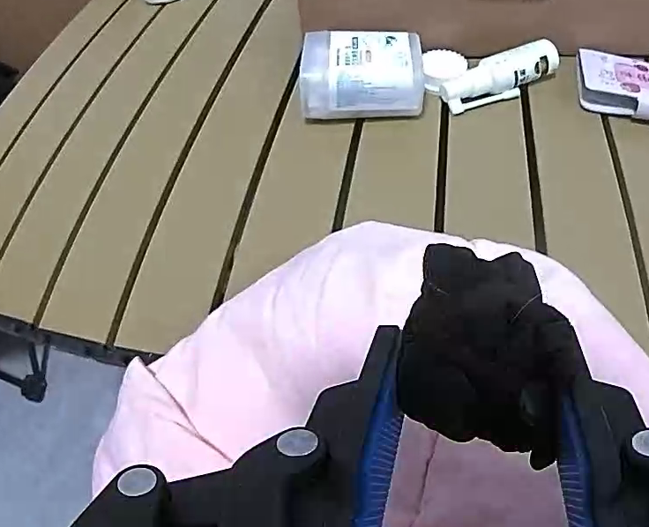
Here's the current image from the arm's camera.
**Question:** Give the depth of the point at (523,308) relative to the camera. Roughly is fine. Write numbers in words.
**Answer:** ten centimetres

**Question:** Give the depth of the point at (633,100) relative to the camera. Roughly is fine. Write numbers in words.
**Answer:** thirty-three centimetres

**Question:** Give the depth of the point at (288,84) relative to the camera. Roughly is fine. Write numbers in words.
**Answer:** forty centimetres

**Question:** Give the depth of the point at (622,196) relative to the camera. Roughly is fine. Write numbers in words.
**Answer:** thirty centimetres

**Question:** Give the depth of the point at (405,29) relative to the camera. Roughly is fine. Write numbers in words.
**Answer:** thirty-seven centimetres

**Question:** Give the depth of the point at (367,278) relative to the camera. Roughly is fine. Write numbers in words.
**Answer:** twenty centimetres

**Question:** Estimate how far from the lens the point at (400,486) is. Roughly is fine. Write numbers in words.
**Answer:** seventeen centimetres

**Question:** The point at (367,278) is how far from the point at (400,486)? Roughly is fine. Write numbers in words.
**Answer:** eight centimetres

